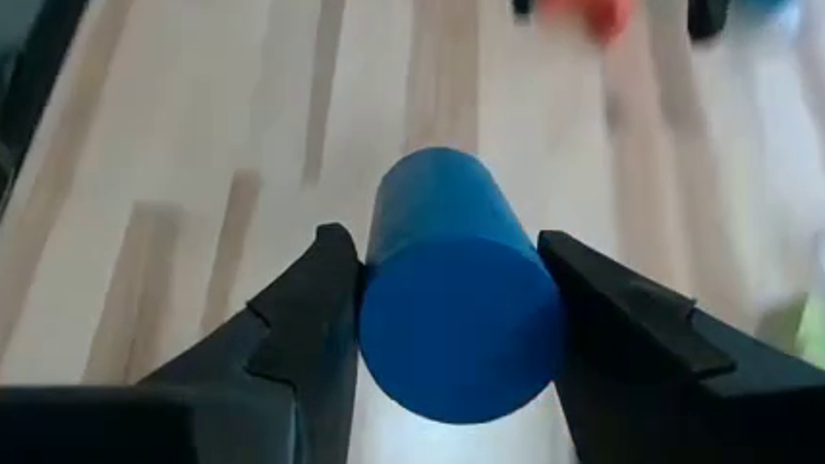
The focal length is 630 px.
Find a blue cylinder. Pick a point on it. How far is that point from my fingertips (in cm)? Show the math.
Where the fingertips would meet: pixel (452, 255), depth ≈ 10.9 cm
Blue cylinder: pixel (462, 308), depth ≈ 8.8 cm
Forward = object depth - fingertip depth = 8.8 - 10.9 = -2.1 cm
Right of the fingertips ≈ -0.1 cm
Down from the fingertips ≈ 0.4 cm
Distance = sqrt(forward^2 + right^2 + down^2) = sqrt((-2.1)^2 + (-0.1)^2 + 0.4^2) = 2.1 cm
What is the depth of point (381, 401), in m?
0.288
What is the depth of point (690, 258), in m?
0.371
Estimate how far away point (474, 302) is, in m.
0.088
